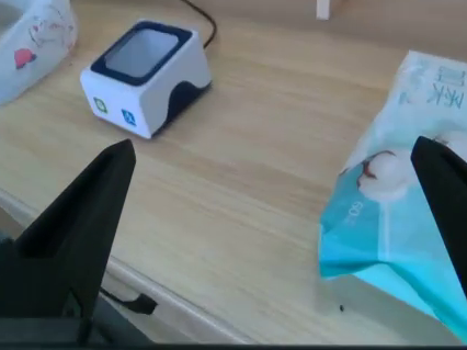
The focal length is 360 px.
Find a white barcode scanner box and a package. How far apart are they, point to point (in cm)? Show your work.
White barcode scanner box: pixel (147, 78), depth ≈ 35.1 cm
Package: pixel (464, 104), depth ≈ 26.1 cm
Offset across the image ≈ 26.1 cm
Depth offset = 35.1 - 26.1 = 9.0 cm
Distance = √(offset across the image² + depth offset²) = √(26.1² + 9.0²) = 27.6 cm
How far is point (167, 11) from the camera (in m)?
0.57
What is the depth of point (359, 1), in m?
0.50
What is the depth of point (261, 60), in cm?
44.4
